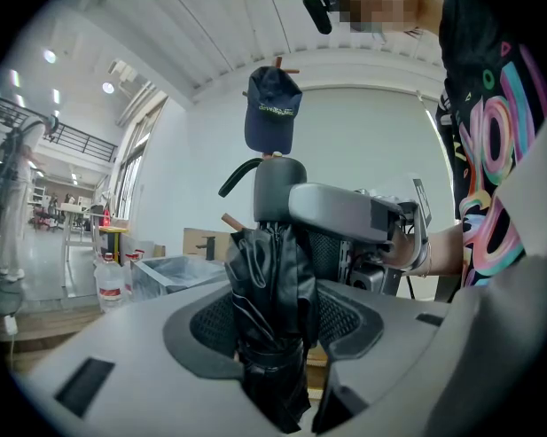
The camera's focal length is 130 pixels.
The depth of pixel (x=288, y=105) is 28.0 cm.
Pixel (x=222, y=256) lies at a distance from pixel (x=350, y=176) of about 120.4 cm.
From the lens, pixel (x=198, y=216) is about 114.3 cm away.
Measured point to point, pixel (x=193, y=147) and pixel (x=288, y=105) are 150.7 cm apart.
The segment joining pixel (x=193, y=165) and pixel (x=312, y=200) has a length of 157.9 cm.
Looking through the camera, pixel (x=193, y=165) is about 126.1 cm away.
